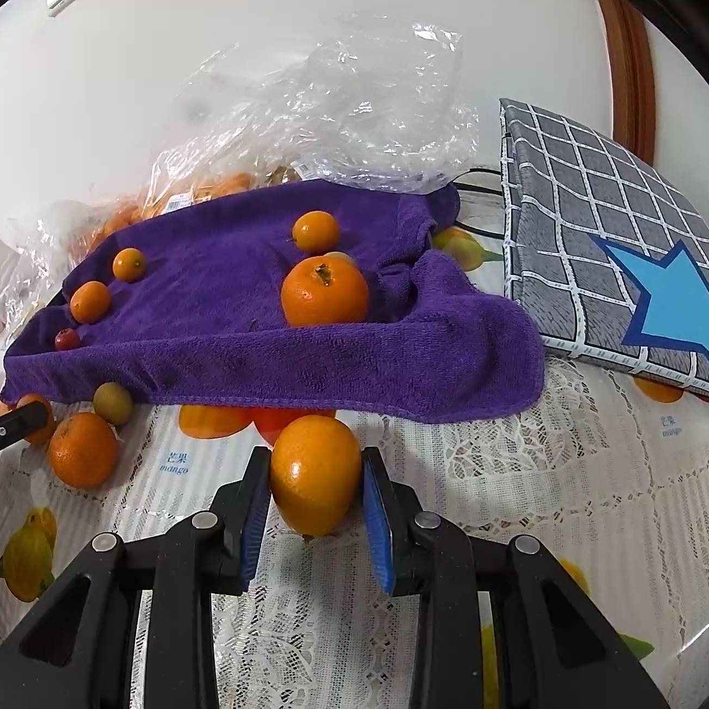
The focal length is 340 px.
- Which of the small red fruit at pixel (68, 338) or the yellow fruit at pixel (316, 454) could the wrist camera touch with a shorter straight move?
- the yellow fruit
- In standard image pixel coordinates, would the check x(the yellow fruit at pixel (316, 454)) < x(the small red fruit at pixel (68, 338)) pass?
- no
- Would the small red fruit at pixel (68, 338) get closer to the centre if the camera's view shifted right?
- no
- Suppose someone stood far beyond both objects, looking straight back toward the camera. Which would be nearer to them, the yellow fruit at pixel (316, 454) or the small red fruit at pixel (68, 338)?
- the small red fruit
